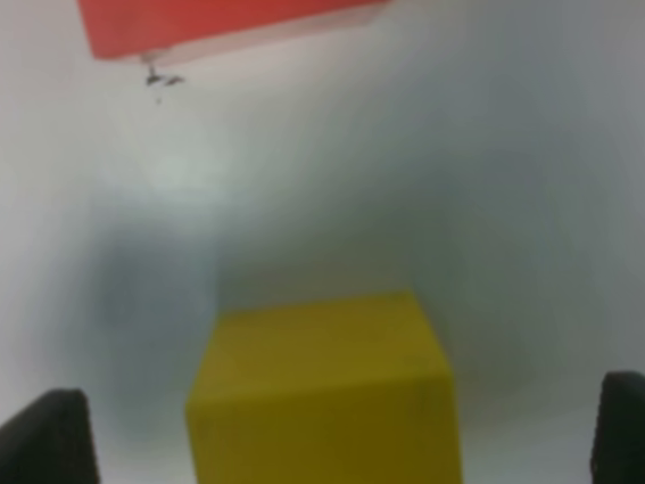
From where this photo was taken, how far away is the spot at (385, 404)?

4.0 inches

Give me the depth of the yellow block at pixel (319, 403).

4.0 inches

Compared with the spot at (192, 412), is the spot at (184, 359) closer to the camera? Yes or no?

no

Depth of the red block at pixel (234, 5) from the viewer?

3.5 inches

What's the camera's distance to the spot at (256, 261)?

5.4 inches

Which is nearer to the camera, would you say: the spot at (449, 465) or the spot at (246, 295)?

the spot at (449, 465)

